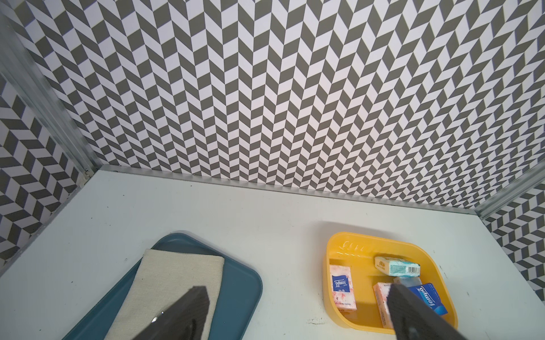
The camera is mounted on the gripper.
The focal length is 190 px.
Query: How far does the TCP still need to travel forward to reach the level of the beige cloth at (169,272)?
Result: 170 millimeters
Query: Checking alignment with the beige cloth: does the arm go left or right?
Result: left
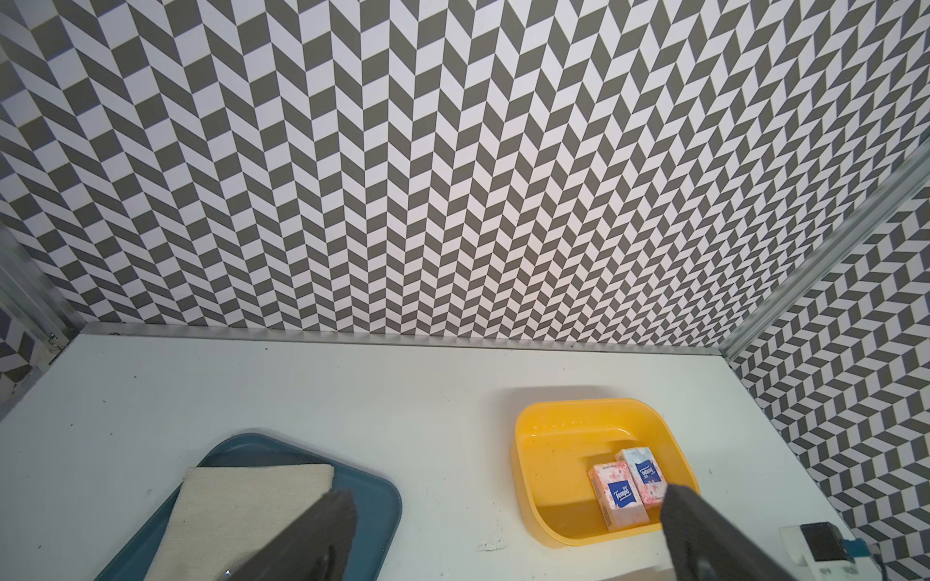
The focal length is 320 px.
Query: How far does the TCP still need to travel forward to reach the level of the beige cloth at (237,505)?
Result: 150 millimeters
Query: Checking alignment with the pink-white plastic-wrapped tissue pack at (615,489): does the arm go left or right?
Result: right
